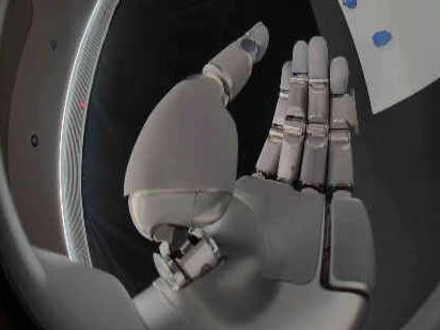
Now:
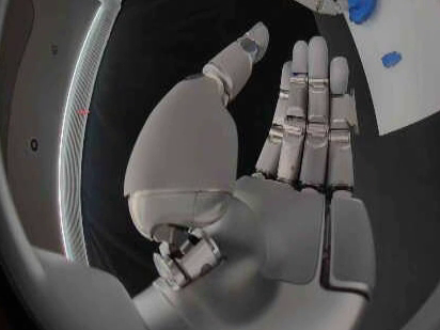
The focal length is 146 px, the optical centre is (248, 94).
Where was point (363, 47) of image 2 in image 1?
[355, 29]
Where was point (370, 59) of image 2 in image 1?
[361, 39]
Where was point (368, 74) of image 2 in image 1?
[361, 54]
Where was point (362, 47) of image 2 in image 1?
[355, 29]
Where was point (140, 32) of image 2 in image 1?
[139, 24]
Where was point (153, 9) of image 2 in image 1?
[151, 1]
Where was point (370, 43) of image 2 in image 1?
[361, 25]
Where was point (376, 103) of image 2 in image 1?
[368, 81]
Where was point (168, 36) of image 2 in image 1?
[167, 27]
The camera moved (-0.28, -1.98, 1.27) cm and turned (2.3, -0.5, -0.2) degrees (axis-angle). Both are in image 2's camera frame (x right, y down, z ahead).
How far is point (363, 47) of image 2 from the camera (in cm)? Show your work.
Match in image 1: (355, 29)
Lens distortion: too large to triangulate
Estimated depth: about 20.1 cm
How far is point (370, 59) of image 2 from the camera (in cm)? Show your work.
Match in image 1: (361, 39)
Lens distortion: too large to triangulate
Estimated depth: about 18.8 cm
